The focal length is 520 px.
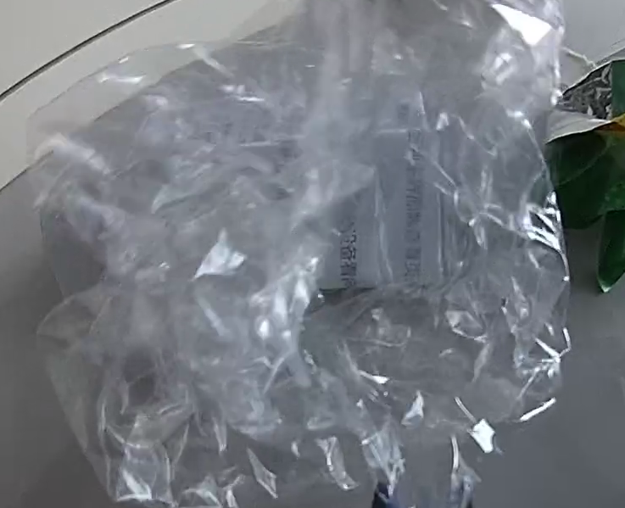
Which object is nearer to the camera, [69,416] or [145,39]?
[69,416]

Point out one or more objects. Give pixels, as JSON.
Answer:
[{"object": "crumpled clear plastic bag", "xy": [302, 245]}]

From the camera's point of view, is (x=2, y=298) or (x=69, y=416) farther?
(x=2, y=298)

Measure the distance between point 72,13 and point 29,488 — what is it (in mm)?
228

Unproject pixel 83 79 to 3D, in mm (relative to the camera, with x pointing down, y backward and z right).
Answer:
(-102, -261, -130)

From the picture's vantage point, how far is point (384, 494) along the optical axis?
10.3 centimetres

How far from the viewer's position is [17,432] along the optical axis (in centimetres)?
17.1

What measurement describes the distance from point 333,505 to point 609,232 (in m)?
0.147

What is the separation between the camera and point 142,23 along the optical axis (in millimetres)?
274

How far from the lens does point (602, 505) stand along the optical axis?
13.3 cm

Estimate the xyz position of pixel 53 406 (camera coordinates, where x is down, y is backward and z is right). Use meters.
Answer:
(0.051, -0.176, -0.102)

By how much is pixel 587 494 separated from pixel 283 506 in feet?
0.323

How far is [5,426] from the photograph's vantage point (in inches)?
6.84

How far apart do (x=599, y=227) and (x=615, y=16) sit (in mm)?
271

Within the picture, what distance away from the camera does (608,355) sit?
0.166 metres

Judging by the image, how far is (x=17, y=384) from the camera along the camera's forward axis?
0.605ft

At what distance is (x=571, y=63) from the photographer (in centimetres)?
24.4
